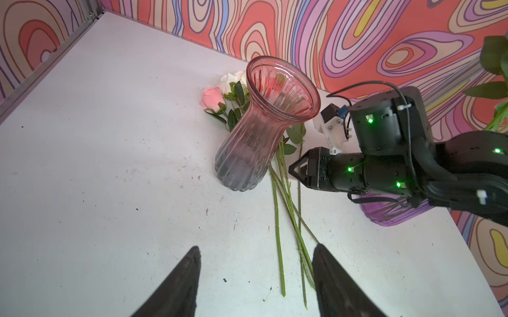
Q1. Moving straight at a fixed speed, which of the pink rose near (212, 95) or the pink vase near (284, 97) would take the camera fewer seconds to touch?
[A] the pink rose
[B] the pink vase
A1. B

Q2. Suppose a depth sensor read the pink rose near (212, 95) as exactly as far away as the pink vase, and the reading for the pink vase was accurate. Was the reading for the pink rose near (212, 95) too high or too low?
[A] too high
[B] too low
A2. B

